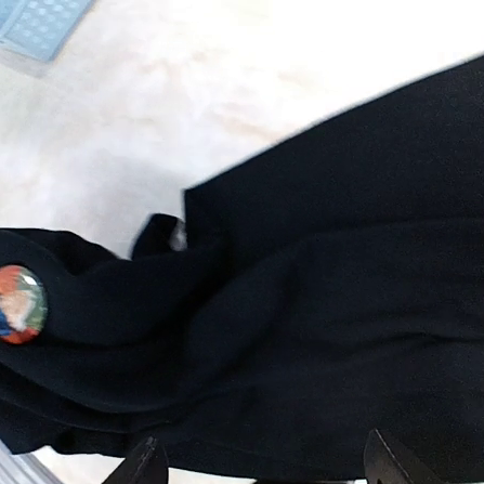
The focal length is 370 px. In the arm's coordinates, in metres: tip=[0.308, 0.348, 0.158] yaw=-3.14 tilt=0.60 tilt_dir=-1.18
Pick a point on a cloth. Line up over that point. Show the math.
Cloth: pixel (391, 273)
Where the gripper would land: (315, 369)
Offset right in the image ≈ 0.047 m
Offset up in the image ≈ 0.057 m
Image right, in the arm's axes = (cos(yaw), sin(yaw)) = (cos(-3.14), sin(-3.14)) = (-1.000, -0.002)
Image up, in the arm's axes = (-sin(yaw), cos(yaw)) = (0.002, -1.000)
Move = offset right × image right + offset up × image up = 0.047 × (-1.000, -0.002) + 0.057 × (0.002, -1.000) = (-0.047, -0.057) m
Target = tip + move = (0.308, 0.348) + (-0.047, -0.057) = (0.261, 0.291) m
Distance to move = √((-0.047)² + (-0.057)²) = 0.074 m
Lined up before moving (within 0.02 m)? 0.074 ≥ 0.02, so no
